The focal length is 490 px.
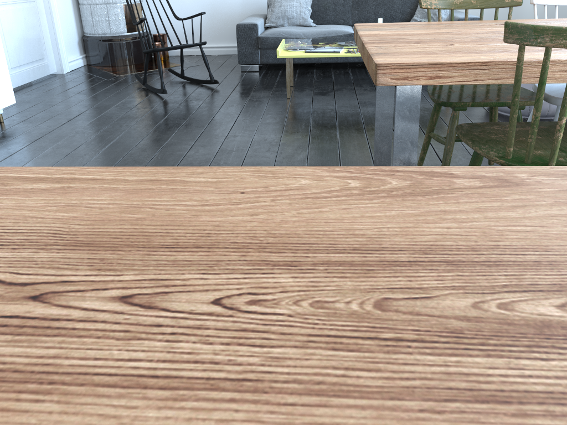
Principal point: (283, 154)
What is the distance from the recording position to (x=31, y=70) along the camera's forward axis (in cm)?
476

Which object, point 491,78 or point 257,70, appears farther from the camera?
point 257,70

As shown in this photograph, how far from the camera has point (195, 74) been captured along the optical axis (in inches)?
195

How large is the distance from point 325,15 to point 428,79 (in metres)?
4.31

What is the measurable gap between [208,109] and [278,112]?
0.54 metres

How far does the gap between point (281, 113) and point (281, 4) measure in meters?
2.13

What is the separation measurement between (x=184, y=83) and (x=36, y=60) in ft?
5.20

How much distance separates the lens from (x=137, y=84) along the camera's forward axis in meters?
4.59

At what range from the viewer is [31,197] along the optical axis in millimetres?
186

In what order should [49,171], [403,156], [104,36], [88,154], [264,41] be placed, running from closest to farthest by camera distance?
[49,171], [403,156], [88,154], [264,41], [104,36]

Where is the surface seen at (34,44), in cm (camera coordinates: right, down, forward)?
(-246, -108, 480)

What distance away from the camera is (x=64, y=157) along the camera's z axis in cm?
279

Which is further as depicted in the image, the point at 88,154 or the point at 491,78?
the point at 88,154

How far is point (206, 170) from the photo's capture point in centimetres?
21

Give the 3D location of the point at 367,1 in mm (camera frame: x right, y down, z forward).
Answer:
(921, -1682, 5355)

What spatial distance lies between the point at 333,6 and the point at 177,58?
1.97m

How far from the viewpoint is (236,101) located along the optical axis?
3855 millimetres

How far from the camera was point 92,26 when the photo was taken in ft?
17.8

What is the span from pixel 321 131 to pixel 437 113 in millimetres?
907

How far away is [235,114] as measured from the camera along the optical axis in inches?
138

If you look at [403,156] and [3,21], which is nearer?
[403,156]

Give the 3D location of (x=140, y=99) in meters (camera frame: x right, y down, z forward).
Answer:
(-1.18, -0.46, 4.03)

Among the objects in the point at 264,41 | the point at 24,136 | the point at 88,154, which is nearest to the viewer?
the point at 88,154
